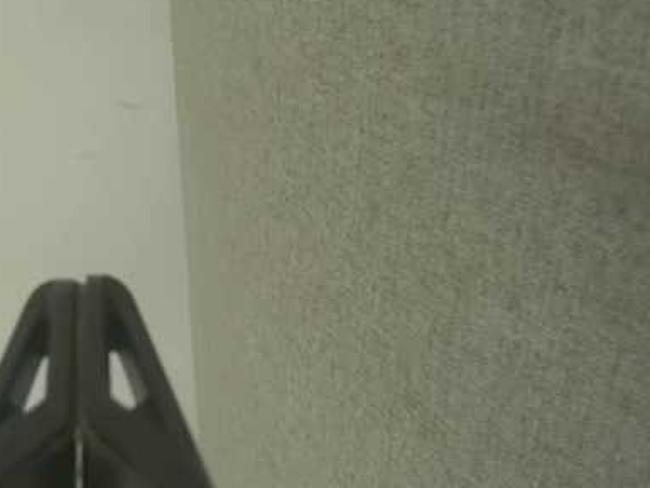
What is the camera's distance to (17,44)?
0.518 meters

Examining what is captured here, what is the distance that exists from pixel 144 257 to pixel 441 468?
1.455 ft

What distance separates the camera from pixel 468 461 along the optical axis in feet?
0.665

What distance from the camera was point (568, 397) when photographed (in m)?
0.171

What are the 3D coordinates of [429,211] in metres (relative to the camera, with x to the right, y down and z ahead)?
(0.022, -0.007, 0.198)

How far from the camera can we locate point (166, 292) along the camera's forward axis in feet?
2.093

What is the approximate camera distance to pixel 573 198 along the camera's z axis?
159mm

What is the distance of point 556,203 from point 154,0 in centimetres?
43.5

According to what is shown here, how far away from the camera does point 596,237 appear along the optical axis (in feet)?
0.513

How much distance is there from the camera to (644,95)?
0.464 feet

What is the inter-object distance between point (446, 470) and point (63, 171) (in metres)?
0.427

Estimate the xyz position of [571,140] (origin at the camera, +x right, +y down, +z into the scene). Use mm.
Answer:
(41, -18, 157)

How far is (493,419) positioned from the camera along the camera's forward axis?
0.629 ft

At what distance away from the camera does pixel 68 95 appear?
54.6 centimetres

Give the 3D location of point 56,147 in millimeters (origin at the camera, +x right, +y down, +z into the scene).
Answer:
(-185, -68, 559)
